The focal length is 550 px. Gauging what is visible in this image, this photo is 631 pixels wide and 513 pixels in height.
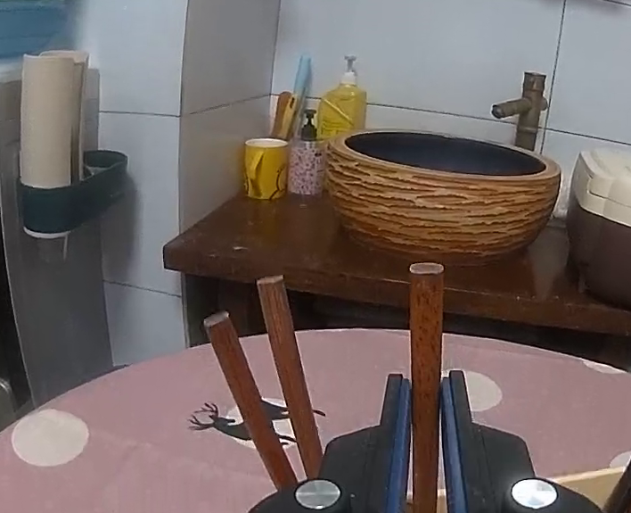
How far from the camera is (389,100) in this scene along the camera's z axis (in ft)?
3.597

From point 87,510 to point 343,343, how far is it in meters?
0.319

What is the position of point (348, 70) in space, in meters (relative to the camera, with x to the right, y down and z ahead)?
(0.059, -0.373, 1.059)

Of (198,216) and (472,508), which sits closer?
(472,508)

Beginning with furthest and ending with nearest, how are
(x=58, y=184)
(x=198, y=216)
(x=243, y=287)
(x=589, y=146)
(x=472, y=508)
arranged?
(x=589, y=146)
(x=198, y=216)
(x=243, y=287)
(x=58, y=184)
(x=472, y=508)

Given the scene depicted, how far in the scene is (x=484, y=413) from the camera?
1.518ft

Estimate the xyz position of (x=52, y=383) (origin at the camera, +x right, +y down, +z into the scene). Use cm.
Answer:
(-44.1, 20.3, 81.0)

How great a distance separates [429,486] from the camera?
11.7cm

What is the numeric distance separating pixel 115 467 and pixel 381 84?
0.923 metres

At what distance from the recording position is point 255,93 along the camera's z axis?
106.3 cm

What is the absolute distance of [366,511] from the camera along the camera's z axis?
0.260 feet

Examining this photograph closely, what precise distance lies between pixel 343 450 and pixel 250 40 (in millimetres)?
1009

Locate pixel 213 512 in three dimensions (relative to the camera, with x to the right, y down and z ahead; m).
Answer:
(-0.078, 0.177, 0.350)

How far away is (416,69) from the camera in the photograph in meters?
1.063

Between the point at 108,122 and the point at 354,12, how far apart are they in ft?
1.802

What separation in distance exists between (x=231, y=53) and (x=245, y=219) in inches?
11.76

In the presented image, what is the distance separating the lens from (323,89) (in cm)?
112.2

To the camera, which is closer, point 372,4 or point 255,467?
point 255,467

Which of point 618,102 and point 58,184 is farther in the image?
point 618,102

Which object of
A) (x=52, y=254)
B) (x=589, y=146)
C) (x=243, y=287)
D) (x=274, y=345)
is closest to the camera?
(x=274, y=345)

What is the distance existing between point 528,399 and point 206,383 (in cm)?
30.5

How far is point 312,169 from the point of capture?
1041 millimetres

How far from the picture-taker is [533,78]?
36.52 inches
